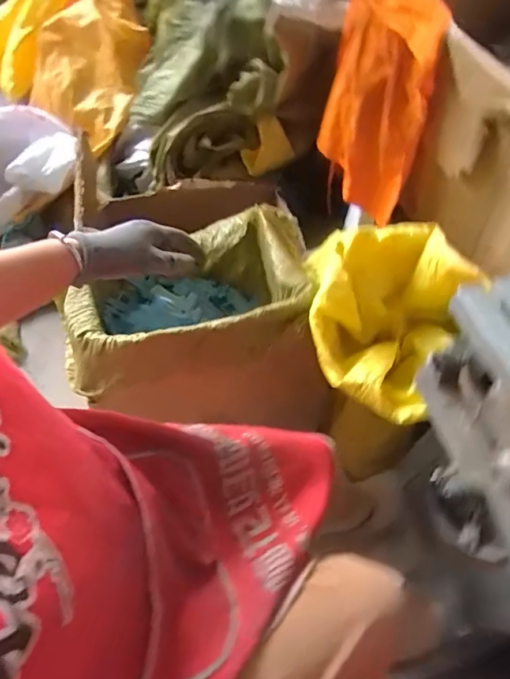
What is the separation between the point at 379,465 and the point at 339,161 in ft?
2.15

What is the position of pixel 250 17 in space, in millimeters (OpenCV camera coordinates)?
(-10, -714, 1023)

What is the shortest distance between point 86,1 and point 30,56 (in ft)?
0.78

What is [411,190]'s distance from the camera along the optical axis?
86.8cm

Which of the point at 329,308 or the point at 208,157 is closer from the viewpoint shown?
the point at 329,308

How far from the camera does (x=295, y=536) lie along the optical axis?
0.53m

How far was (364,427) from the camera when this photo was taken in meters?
0.94

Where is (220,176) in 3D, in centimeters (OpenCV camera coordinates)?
(-9.1, -43.1, 122.3)

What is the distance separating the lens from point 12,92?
1.49 meters

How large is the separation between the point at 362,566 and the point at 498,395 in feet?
1.08

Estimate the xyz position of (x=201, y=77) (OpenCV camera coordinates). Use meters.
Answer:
(-0.122, -0.599, 1.057)

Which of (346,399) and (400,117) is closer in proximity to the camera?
(400,117)

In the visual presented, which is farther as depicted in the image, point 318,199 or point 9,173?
point 9,173

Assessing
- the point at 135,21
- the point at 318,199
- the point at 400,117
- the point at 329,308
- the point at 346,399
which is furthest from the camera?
the point at 135,21

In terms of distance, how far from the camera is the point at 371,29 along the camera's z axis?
2.541 feet

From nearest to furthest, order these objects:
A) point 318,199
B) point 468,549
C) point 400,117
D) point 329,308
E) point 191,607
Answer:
1. point 191,607
2. point 468,549
3. point 329,308
4. point 400,117
5. point 318,199

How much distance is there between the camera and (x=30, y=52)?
4.455 ft

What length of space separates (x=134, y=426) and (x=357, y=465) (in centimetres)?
60.0

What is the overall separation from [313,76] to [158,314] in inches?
23.84

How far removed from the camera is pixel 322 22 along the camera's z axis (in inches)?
37.72

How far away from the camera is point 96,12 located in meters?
1.27

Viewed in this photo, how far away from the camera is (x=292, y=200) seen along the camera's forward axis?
1182 millimetres

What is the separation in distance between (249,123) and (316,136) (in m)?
0.20
